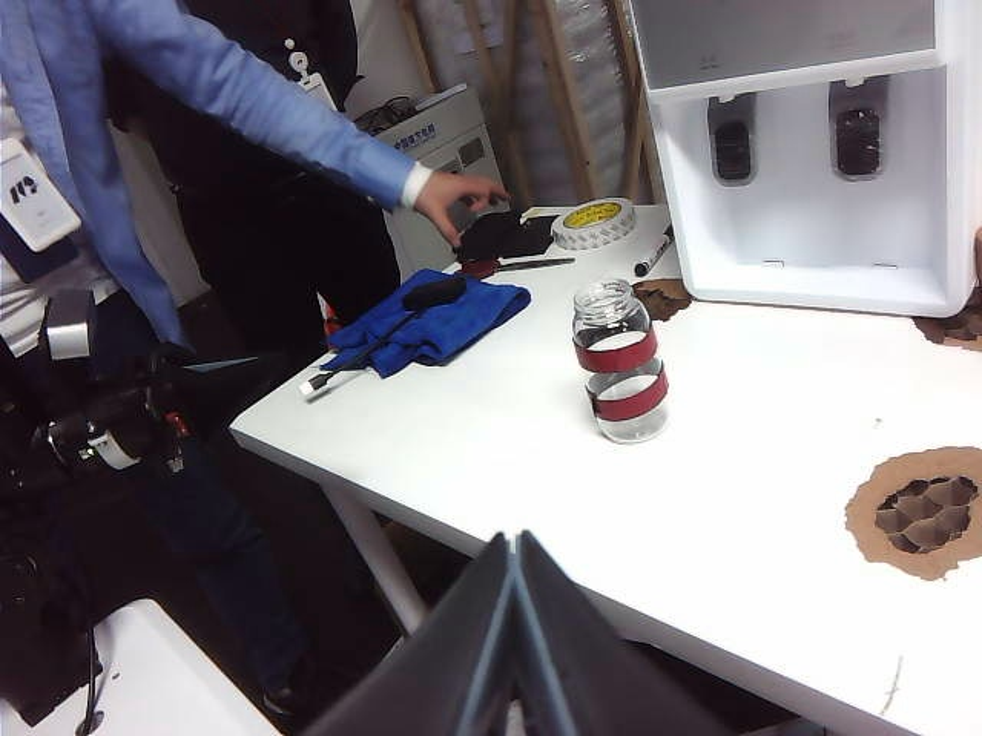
Roughly how long would you say the bottle at (x=616, y=341) is? Roughly is fine.
Answer:
roughly 13 cm
Does the bottle at (x=616, y=341) measure wider than 2.4 cm across? Answer yes or no.
Answer:
yes
For this image, determine the depth of the bottle at (x=616, y=341). Roughly is fine.
Answer:
roughly 51 cm
